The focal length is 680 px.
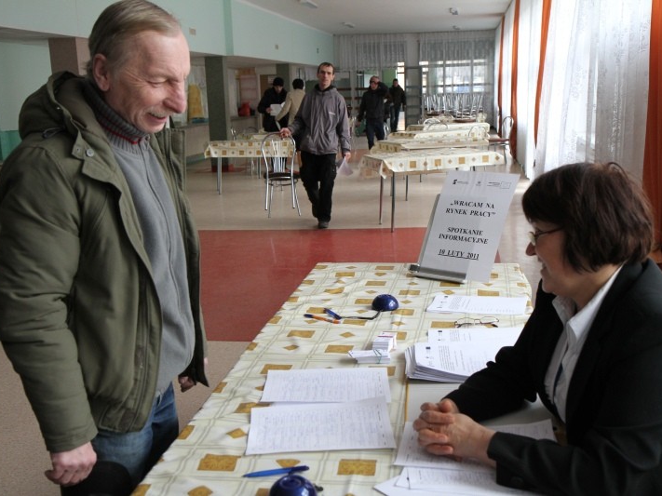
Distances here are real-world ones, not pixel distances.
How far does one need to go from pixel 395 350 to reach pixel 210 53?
10294 millimetres

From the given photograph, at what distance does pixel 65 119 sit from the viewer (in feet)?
3.93

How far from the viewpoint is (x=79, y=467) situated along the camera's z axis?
4.05ft

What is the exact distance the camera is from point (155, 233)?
4.51 ft

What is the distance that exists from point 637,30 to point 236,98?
1417 centimetres

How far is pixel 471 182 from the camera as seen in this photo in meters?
2.57

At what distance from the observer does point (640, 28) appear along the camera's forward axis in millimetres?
3405

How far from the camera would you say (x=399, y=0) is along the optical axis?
13337 mm

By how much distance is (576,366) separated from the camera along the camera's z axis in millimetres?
1225

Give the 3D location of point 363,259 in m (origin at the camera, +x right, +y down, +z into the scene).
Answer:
(0.26, 0.09, 5.44)

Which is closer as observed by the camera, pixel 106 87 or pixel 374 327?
pixel 106 87

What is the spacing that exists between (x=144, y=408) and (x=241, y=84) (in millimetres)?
16251

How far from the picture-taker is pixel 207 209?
8.33 metres

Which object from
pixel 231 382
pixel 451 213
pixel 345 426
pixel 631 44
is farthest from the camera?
pixel 631 44

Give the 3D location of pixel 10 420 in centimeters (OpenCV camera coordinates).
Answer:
(-139, 74, 295)

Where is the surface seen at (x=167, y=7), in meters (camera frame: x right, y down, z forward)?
(-2.21, -3.24, 9.21)

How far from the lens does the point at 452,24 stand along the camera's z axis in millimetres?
18987

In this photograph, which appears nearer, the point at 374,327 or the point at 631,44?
the point at 374,327

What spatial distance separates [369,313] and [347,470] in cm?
93

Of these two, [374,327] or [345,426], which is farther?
[374,327]

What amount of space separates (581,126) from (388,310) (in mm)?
3688

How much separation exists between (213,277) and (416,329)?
338 centimetres

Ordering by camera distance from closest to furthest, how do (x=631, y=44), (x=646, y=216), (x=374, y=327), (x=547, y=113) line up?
(x=646, y=216)
(x=374, y=327)
(x=631, y=44)
(x=547, y=113)
